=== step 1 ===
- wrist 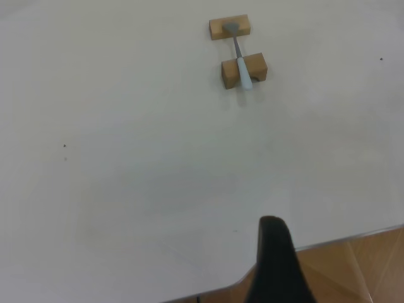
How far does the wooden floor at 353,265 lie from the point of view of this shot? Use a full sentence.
The z-distance from the camera to the wooden floor at 353,265 is 50.1 inches.
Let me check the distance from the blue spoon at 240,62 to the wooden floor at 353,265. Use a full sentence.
The 3D distance between the blue spoon at 240,62 and the wooden floor at 353,265 comes to 38.5 inches.
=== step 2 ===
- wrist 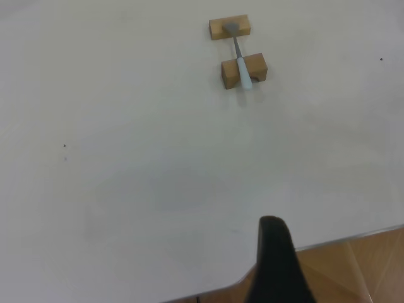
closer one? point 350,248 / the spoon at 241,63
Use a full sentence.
For point 350,248 versus the spoon at 241,63, closer to the camera is the spoon at 241,63.
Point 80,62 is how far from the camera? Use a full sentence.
Seen from the camera, point 80,62 lies at a depth of 23.6 inches.
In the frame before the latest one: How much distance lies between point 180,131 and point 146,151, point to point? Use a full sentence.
The vector from point 180,131 to point 146,151 has a length of 2.2 inches.
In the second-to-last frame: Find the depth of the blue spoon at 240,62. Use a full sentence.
The scene depth at the blue spoon at 240,62 is 21.5 inches.
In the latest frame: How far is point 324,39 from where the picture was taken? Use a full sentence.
Relative to the camera, point 324,39 sits at a depth of 23.6 inches.
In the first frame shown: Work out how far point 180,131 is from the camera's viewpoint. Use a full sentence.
The picture puts point 180,131 at a depth of 21.2 inches.
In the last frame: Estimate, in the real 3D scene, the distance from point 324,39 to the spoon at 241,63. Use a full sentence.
distance from point 324,39 to the spoon at 241,63 is roughly 6.0 inches
